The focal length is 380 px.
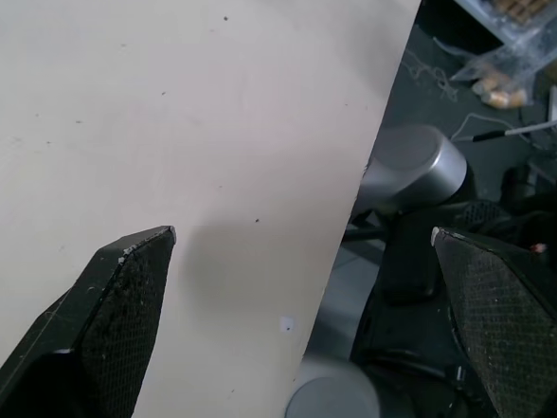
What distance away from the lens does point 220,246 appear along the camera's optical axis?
0.12 metres

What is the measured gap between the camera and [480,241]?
82mm

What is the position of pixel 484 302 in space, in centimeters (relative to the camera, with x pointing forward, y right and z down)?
(7.7, 4.2, 1.9)

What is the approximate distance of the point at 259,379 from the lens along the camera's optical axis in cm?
10.7

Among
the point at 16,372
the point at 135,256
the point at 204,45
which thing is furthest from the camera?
the point at 204,45

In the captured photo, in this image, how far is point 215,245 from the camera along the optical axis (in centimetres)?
11.5

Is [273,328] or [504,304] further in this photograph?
[273,328]

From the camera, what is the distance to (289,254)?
0.13 meters

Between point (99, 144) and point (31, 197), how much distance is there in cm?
2.4

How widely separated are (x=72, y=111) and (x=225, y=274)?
68 millimetres

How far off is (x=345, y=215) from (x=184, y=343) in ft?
0.24

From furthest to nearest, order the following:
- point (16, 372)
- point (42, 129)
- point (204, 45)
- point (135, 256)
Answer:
point (204, 45)
point (42, 129)
point (135, 256)
point (16, 372)

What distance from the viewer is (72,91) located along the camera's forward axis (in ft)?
0.37

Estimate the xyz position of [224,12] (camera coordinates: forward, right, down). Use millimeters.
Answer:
(153, -22, -81)

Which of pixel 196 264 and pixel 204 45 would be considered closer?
pixel 196 264

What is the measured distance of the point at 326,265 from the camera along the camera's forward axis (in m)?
0.13

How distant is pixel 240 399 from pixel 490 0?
4.228ft

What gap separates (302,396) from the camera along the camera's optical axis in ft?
0.90

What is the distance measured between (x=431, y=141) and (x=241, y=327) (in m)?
0.34

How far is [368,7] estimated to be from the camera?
0.650ft

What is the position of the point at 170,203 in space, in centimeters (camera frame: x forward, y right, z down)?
(11.4, -3.3, -0.2)

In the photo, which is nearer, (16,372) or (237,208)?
(16,372)

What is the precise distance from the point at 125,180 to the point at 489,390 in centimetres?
10.7
